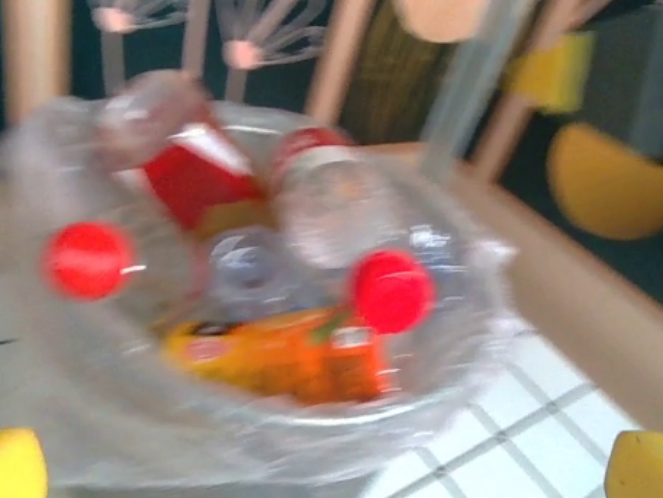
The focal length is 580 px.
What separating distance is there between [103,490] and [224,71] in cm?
44.7

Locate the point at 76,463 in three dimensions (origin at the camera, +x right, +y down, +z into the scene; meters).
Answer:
(-0.119, 0.100, 0.263)

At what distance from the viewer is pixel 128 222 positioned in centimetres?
29.6

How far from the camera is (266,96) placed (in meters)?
0.687

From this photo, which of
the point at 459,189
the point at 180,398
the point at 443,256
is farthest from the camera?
the point at 459,189

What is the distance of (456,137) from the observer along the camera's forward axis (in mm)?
907

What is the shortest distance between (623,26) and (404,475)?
45.4cm

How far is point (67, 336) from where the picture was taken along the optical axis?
23.7cm

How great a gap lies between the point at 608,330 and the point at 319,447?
0.666 meters

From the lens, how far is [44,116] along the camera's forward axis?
32.5 cm

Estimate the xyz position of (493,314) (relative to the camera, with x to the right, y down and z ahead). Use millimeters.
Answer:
(89, 36, 316)

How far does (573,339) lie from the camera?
0.828 m

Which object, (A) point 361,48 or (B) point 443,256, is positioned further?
(A) point 361,48

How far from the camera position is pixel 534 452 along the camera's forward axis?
2.066 feet

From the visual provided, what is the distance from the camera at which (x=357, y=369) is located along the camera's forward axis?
266 millimetres

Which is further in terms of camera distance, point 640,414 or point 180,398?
point 640,414

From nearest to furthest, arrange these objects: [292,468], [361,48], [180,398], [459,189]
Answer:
[180,398]
[292,468]
[361,48]
[459,189]

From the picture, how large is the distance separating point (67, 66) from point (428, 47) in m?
0.482

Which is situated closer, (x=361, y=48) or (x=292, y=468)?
(x=292, y=468)

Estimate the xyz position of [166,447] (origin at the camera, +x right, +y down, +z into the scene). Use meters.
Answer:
(-0.071, 0.085, 0.242)

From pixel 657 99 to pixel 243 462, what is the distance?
0.221 metres

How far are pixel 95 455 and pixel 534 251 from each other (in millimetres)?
729

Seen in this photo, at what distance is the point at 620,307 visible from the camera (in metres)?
0.772
